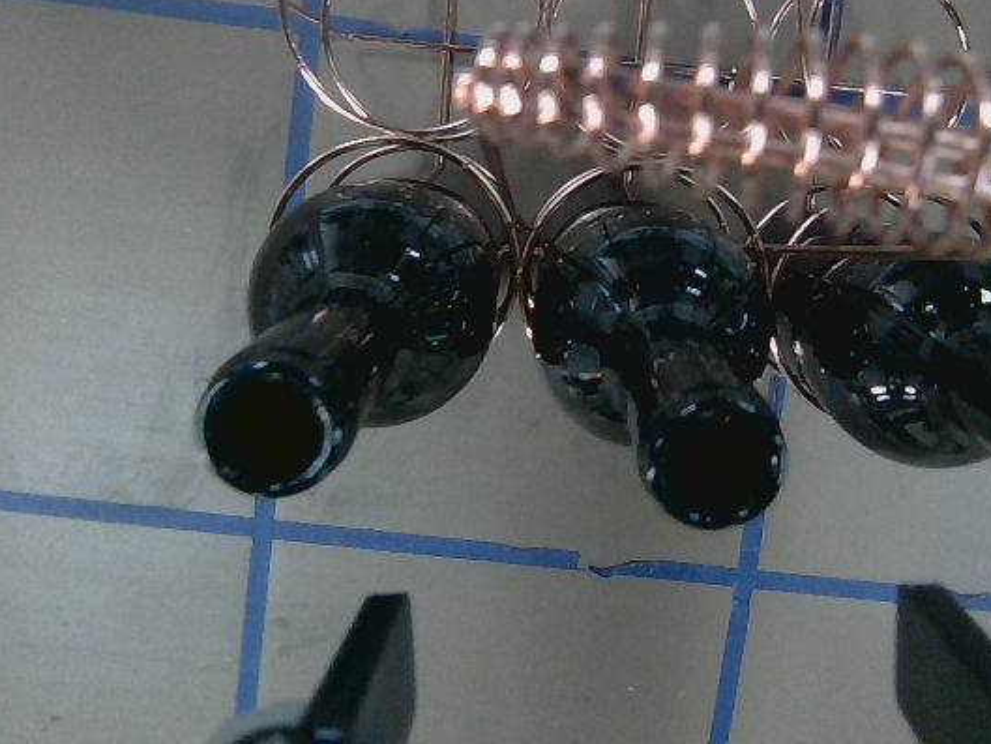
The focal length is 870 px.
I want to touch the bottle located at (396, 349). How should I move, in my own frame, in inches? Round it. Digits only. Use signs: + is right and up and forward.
-2, +2, +2
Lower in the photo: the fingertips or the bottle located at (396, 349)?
the fingertips
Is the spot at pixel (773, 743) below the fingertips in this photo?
yes
